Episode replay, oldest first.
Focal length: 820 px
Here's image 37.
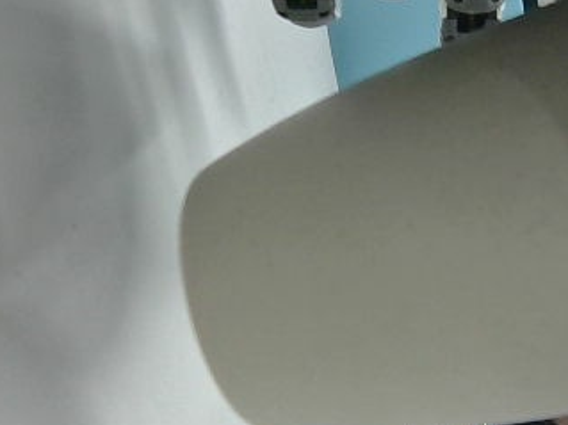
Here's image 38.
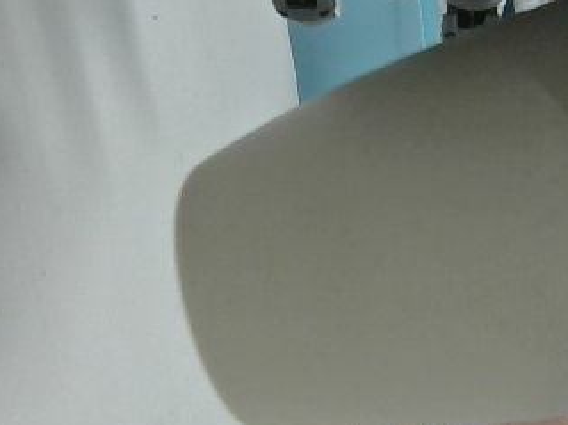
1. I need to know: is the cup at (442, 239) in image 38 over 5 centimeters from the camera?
Yes
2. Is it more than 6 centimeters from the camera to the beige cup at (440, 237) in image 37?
Yes
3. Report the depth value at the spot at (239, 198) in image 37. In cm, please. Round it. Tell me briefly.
Around 13 centimeters.
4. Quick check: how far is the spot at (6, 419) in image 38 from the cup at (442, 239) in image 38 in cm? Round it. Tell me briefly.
Straight line: 15 centimeters.
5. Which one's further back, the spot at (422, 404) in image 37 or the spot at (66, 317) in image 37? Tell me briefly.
The more distant is the spot at (66, 317) in image 37.
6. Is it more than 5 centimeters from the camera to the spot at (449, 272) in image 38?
Yes
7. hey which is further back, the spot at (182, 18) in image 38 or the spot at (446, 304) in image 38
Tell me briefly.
The more distant is the spot at (182, 18) in image 38.
